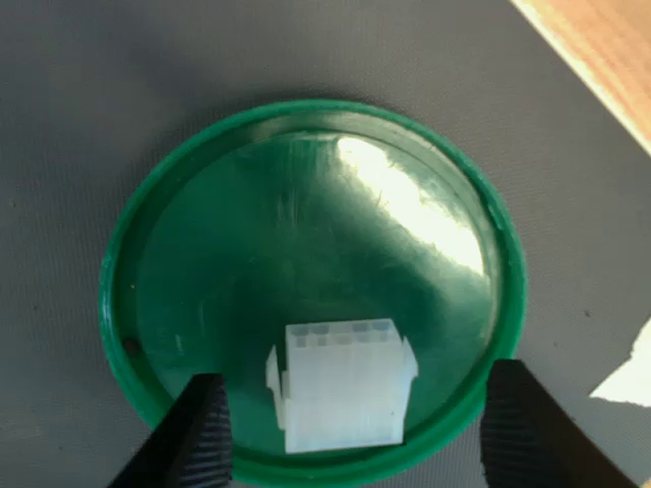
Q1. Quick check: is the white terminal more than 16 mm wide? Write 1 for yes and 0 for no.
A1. 1

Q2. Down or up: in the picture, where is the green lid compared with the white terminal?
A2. up

